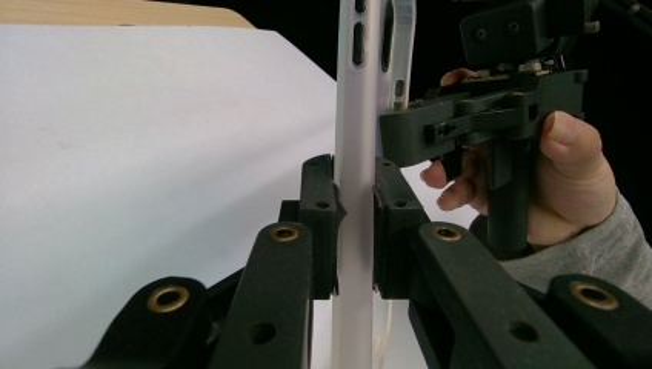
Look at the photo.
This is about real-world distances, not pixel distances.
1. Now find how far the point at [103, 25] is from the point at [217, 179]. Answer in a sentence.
The distance is about 0.258 metres.
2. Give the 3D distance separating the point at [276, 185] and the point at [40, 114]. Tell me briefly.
Just about 0.187 metres.
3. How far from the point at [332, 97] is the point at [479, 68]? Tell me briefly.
Estimated: 0.302 metres.
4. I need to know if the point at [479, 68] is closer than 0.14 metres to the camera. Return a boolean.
False
